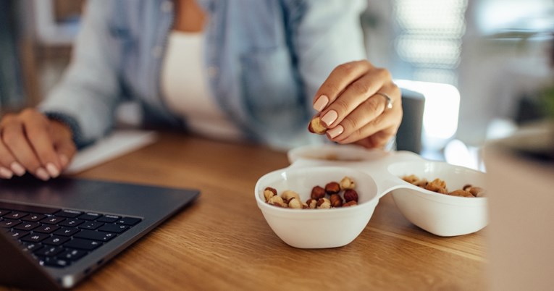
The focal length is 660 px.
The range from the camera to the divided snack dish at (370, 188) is 56 centimeters.
